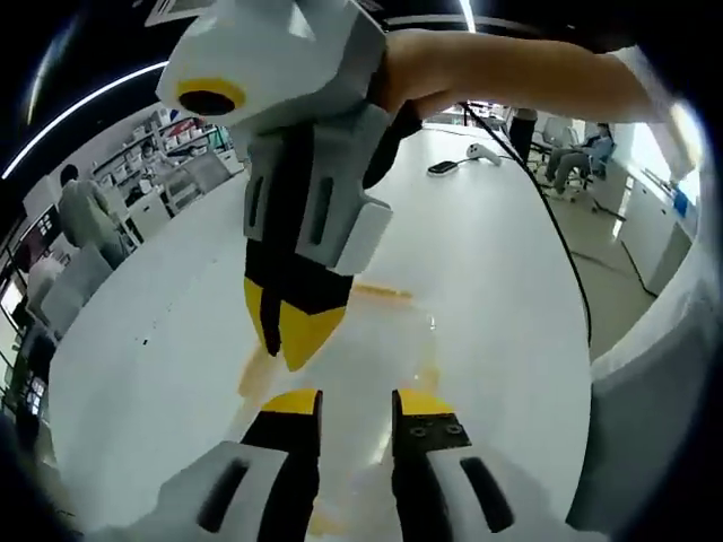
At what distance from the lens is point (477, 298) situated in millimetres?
263

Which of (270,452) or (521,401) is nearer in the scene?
(270,452)

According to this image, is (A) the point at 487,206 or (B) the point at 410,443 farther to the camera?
(A) the point at 487,206

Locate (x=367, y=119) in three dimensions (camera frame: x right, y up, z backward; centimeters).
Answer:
(0.3, 5.8, -7.3)

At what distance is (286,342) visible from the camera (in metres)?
0.114

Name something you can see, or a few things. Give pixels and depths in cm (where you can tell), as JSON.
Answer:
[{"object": "table", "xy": [147, 373]}, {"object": "container", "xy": [391, 343], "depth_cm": 23.8}]

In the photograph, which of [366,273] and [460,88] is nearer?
[460,88]

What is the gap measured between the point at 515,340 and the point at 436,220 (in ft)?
0.833

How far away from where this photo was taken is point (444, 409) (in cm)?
8.7

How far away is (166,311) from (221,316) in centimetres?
15.2

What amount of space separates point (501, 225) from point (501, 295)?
179 mm

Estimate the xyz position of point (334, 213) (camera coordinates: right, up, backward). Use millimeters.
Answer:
(-9, 24, -85)

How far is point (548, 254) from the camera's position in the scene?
29.5cm

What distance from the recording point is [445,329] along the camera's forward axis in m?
0.240

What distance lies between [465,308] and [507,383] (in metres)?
0.101

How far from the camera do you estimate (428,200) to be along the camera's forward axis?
1.517 feet

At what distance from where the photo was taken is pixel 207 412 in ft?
0.634

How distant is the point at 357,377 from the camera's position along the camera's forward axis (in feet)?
0.707
